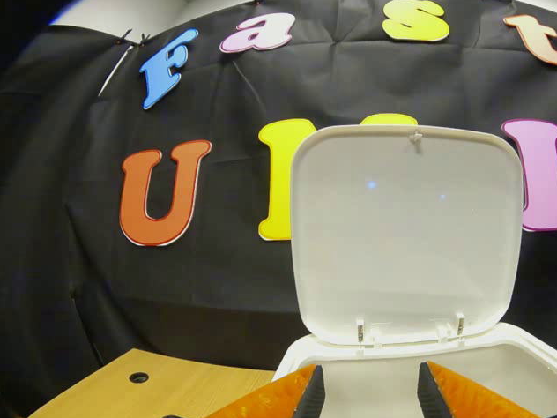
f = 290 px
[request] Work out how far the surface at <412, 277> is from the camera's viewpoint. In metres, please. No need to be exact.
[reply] About 0.18 metres from the camera.
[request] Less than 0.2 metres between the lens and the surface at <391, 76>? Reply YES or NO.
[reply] NO.
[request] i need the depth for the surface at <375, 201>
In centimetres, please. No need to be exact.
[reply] Somewhere near 19 centimetres.
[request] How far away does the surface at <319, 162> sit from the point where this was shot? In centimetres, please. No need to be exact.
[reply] The camera is 20 centimetres from the surface at <319, 162>.
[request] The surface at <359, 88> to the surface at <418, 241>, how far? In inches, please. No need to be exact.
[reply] It's about 20 inches.
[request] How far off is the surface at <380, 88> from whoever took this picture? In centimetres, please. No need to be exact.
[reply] The surface at <380, 88> sits about 55 centimetres away.
